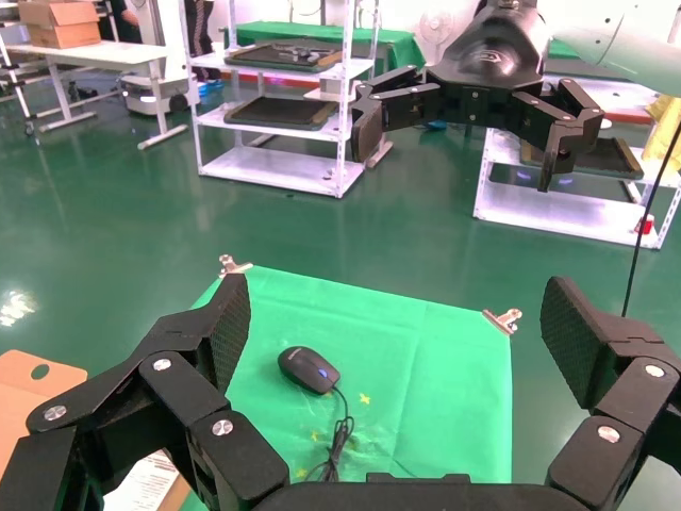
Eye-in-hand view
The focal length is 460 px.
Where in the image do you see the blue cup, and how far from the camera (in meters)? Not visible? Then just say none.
none

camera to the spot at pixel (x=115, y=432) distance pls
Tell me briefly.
Depth: 0.10 m.

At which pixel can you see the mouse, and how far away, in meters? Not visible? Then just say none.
(x=308, y=369), 0.73 m

